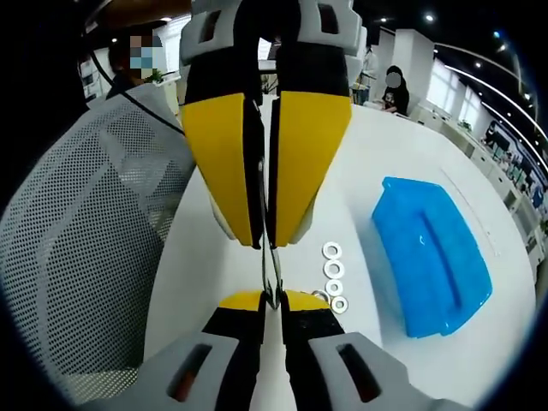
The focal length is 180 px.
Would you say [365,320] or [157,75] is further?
[157,75]

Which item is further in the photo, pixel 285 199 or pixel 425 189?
pixel 425 189

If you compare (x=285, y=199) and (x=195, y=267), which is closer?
(x=285, y=199)

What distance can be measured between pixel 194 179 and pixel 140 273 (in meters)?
0.145

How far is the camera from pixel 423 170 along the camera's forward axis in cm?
29.9

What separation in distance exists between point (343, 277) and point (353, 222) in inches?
2.79

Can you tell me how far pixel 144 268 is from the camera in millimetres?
161

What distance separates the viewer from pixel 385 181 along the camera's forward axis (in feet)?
0.538

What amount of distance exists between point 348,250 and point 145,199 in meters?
0.232

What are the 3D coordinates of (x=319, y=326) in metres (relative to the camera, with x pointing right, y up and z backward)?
(0.019, -0.051, -0.065)

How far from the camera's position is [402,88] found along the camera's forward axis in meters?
1.388

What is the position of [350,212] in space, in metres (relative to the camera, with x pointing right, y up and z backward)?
(0.089, -0.004, -0.203)

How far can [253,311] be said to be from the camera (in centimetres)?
7.9

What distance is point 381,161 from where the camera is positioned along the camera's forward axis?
0.979 feet

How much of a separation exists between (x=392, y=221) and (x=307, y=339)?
0.148m

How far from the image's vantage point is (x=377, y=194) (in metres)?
0.228

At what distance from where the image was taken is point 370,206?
0.211 m
